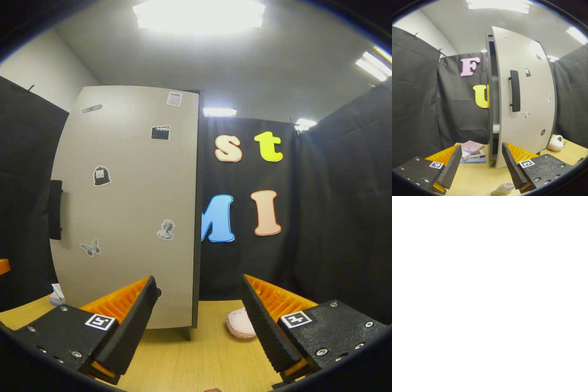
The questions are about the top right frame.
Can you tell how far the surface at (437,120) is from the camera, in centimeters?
87.1
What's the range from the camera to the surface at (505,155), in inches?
4.3
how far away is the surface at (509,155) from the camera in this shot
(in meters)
0.095
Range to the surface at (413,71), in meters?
0.594
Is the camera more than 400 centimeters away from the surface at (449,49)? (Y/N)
N
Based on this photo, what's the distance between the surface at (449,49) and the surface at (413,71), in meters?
1.812
